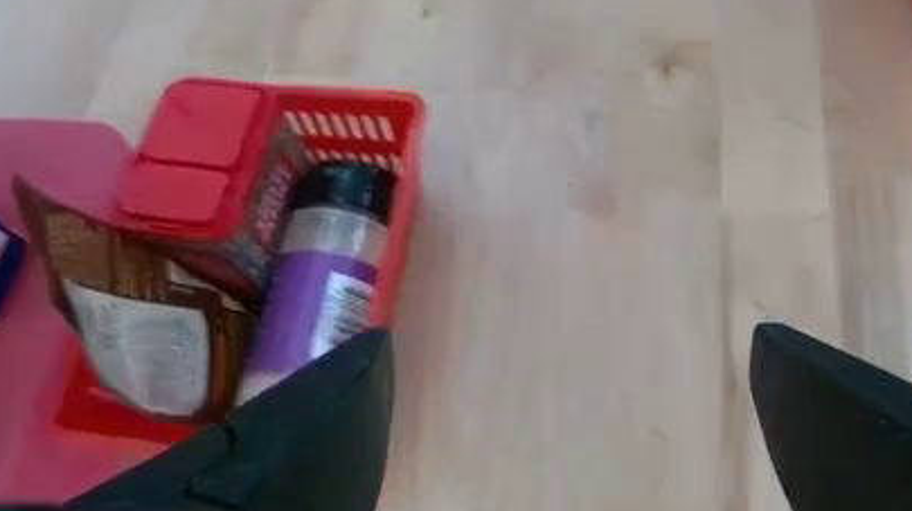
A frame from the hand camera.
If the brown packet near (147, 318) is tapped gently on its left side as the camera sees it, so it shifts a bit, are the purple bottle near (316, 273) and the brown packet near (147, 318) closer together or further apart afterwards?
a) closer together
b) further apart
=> a
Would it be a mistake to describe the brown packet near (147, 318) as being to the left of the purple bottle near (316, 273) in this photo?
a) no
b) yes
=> a
